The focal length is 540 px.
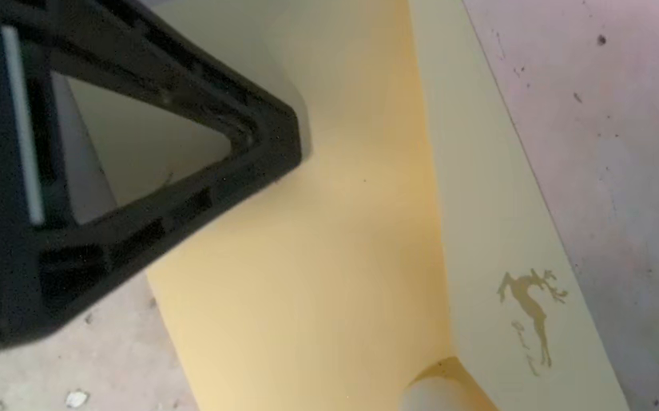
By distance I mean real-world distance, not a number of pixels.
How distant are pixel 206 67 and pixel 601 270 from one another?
12.2 cm

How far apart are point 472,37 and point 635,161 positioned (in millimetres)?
64

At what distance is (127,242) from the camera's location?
10.8 cm

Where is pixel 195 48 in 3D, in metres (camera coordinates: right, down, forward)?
(-0.027, -0.031, 0.127)

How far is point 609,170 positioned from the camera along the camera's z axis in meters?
0.158

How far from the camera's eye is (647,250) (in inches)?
6.07

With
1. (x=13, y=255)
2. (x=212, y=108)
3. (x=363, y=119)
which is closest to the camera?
(x=13, y=255)

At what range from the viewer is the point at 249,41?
0.536 feet

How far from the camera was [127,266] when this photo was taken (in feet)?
0.345

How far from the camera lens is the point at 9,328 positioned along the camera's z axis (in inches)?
3.38

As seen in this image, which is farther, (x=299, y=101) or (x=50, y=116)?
(x=299, y=101)

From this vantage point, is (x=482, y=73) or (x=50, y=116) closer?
(x=50, y=116)

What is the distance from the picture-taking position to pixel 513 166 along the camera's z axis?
0.518 ft

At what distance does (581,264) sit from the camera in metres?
0.154

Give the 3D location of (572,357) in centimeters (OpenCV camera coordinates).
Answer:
(7.3, 4.3, 15.0)

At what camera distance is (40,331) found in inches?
3.50

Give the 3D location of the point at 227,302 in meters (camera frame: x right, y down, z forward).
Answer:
(-0.026, 0.025, 0.153)

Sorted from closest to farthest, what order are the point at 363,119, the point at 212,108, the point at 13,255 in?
the point at 13,255, the point at 212,108, the point at 363,119

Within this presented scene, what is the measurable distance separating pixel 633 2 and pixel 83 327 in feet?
0.614

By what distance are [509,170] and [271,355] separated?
0.085 meters

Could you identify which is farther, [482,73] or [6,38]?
[482,73]

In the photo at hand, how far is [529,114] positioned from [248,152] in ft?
0.279
